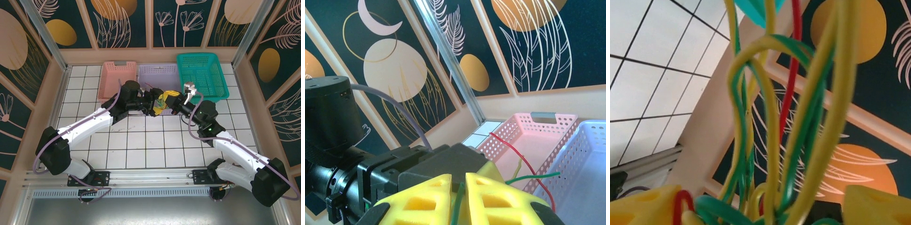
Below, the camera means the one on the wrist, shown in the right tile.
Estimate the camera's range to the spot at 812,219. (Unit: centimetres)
16.5 centimetres.
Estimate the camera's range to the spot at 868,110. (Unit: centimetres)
61.1 centimetres.
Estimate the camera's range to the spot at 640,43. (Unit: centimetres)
34.9 centimetres.
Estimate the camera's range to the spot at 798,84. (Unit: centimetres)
63.9 centimetres.
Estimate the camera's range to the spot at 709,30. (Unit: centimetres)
49.6 centimetres.
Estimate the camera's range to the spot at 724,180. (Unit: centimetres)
69.3 centimetres.
